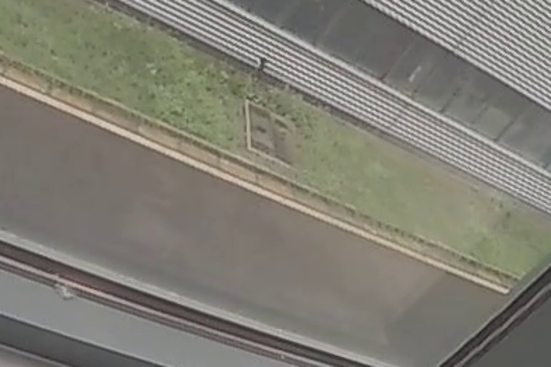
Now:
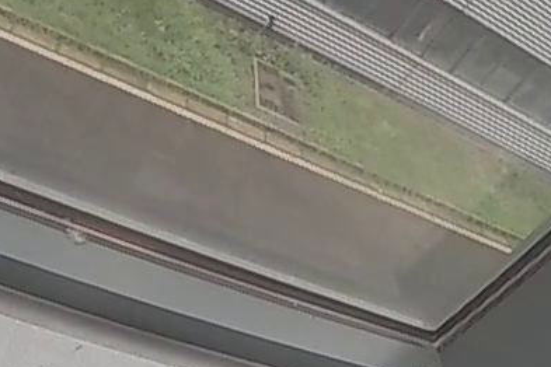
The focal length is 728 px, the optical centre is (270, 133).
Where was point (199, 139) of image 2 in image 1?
[190, 184]
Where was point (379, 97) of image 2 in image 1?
[370, 140]
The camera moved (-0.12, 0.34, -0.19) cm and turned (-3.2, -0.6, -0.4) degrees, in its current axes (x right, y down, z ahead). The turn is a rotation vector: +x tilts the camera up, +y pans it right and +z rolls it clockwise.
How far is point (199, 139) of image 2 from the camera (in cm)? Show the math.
Same point in image 1: (190, 184)
Lens distortion: small
Without the rotation = (190, 184) rotated by (3.2, 0.6, 0.4) degrees = (198, 143)
Parallax in y = 143 - 139 = 4 px, too small to triangulate
Depth by eye ≈ 72.5 cm
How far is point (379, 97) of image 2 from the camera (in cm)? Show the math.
Same point in image 1: (370, 140)
Lens distortion: small
Without the rotation = (370, 140) rotated by (3.2, 0.6, 0.4) degrees = (378, 100)
Parallax in y = 100 - 97 = 3 px, too small to triangulate
Depth by eye ≈ 70.9 cm
